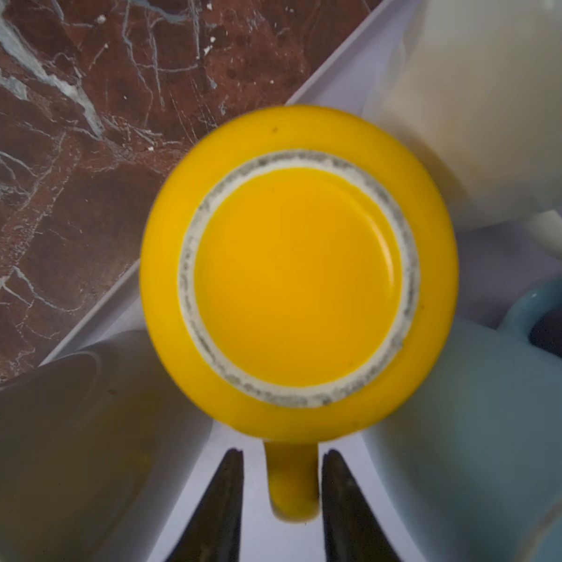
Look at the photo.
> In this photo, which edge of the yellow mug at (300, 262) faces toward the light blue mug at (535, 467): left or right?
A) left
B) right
B) right
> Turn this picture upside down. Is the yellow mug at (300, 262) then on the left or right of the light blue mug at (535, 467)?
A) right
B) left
A) right
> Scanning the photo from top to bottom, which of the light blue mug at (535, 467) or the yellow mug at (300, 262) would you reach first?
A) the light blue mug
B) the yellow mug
B) the yellow mug
